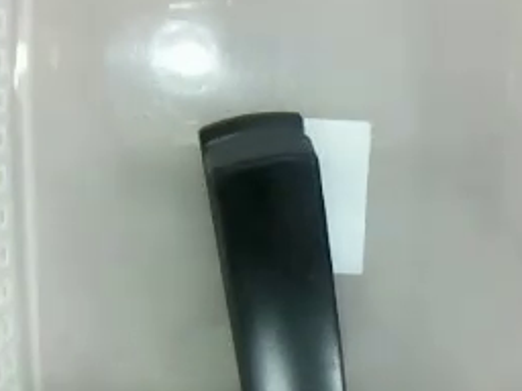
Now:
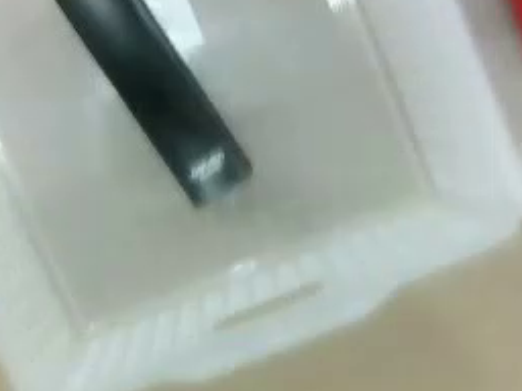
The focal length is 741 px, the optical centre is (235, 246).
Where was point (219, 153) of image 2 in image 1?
out of view
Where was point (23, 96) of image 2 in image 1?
[88, 239]
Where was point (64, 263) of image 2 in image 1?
out of view
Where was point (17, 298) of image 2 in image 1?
out of view
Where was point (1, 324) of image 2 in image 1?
out of view
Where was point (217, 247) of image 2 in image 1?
out of view
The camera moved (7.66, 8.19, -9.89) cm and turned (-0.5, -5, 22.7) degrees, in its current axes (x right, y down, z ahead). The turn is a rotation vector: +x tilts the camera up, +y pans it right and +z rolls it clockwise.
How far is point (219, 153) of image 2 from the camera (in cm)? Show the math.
In image 1: out of view, so can't triangulate
Estimated depth ≈ 30.9 cm
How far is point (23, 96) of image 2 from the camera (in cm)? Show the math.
In image 1: (88, 239)
Lens distortion: too large to triangulate
Estimated depth ≈ 34.1 cm
